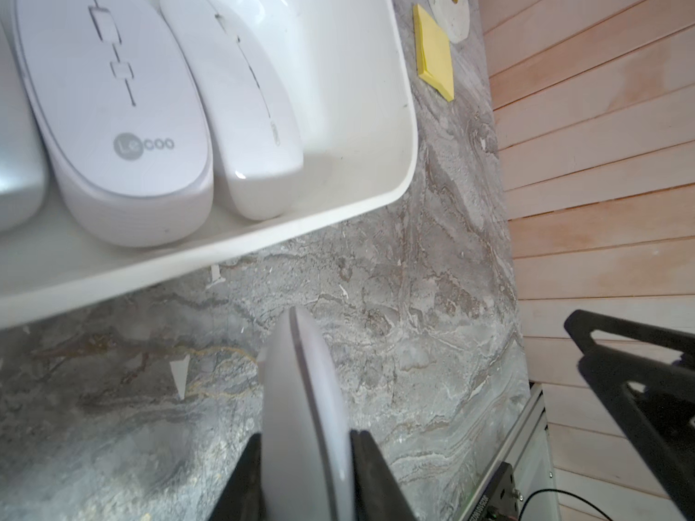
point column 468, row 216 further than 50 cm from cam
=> No.
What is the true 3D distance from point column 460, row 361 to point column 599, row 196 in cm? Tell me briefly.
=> Estimated: 35.6 cm.
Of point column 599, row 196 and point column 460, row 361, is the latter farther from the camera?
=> No.
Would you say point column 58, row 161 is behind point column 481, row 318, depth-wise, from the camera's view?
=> No.
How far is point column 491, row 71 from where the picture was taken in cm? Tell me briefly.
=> Around 59.0 cm.
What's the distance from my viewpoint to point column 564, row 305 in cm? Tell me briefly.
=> Close to 55.6 cm.
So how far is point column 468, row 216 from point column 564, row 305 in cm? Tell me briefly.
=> Around 27.2 cm.
